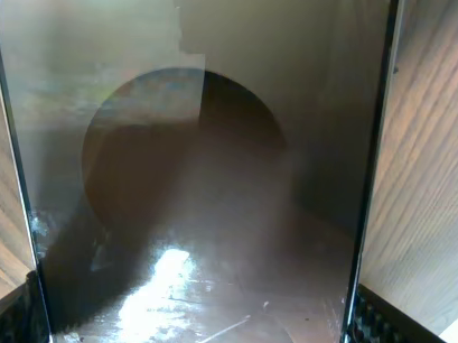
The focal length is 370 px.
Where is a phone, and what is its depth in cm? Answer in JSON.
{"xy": [195, 81], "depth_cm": 7.4}
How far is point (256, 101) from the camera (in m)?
0.075
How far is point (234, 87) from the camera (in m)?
0.074
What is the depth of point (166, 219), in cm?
8.5
